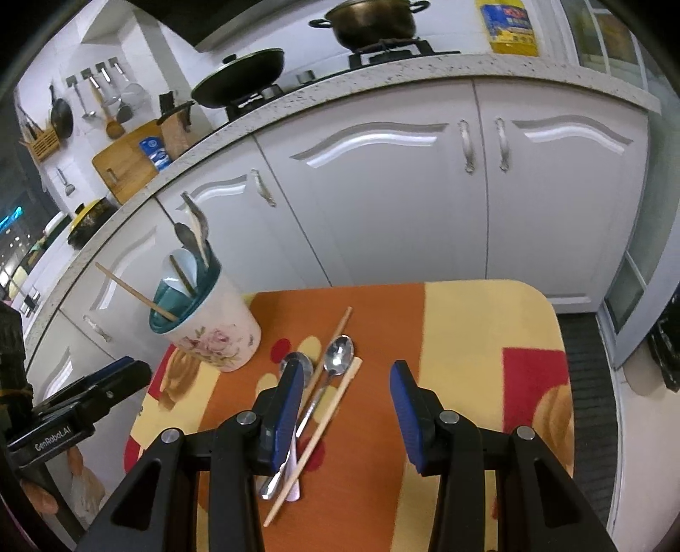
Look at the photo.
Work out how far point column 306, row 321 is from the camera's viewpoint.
Roughly 335 millimetres
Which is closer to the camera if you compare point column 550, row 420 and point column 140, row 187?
Point column 550, row 420
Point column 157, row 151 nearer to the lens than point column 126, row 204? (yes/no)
No
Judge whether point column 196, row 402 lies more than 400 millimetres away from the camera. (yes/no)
No
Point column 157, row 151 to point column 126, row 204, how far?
Roughly 454 millimetres
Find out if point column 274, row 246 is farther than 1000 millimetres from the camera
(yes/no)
No
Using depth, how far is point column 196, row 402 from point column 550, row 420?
Roughly 415 millimetres
